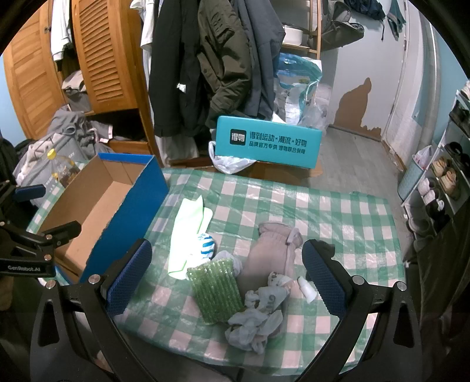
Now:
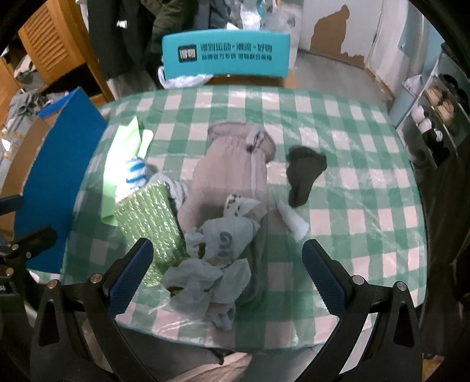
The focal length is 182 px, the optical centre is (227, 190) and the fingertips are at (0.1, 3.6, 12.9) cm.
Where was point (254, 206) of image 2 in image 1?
[287, 281]
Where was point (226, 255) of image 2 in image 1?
[270, 307]
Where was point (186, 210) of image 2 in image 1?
[243, 278]
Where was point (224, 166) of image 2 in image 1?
[270, 253]
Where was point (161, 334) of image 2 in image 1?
[210, 357]
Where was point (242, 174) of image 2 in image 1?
[281, 259]
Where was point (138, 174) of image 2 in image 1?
[209, 249]
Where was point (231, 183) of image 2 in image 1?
[273, 264]
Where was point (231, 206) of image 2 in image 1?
[274, 280]
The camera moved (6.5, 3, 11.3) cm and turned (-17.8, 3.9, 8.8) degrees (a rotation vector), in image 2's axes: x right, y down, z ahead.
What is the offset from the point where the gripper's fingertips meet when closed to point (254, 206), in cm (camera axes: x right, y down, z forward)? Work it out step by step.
In image 1: (287, 281)
Lens distortion: too large to triangulate
Estimated depth ≈ 16.8 cm
Right of the camera = (x - centre x) · depth / focal length = (254 - 227) · 16.8 / 182 = 2.5 cm
Down from the camera = (y - centre y) · depth / focal length = (206 - 190) · 16.8 / 182 = 1.5 cm
Offset = (right, down, depth) - fingertips = (2.5, 1.5, 16.8) - (0.1, 3.6, 12.9) = (2.4, -2.1, 3.9) cm
Is that point where the fingertips would close? no
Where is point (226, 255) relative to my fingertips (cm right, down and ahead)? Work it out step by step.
In image 1: (270, 307)
Lens distortion: too large to triangulate
Estimated depth ≈ 14.5 cm
Right of the camera ≈ -0.1 cm
Down from the camera ≈ 5.5 cm
Offset = (right, down, depth) - fingertips = (-0.1, 5.5, 14.5) - (0.1, 3.6, 12.9) = (-0.2, 1.9, 1.6) cm
Is that point where the fingertips would close? no
